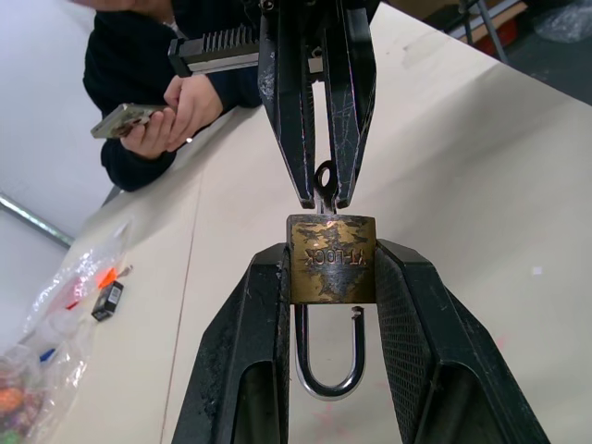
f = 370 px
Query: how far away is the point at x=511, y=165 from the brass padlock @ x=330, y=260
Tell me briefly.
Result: Estimated: 19.9 centimetres.
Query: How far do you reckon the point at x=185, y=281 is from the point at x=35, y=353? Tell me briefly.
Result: approx 21.8 centimetres
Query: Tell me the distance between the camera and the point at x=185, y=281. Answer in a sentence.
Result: The camera is 41.9 centimetres from the point at x=185, y=281.
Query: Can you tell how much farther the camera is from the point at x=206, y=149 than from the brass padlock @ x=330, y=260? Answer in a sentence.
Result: The point at x=206, y=149 is farther by 60.0 centimetres.
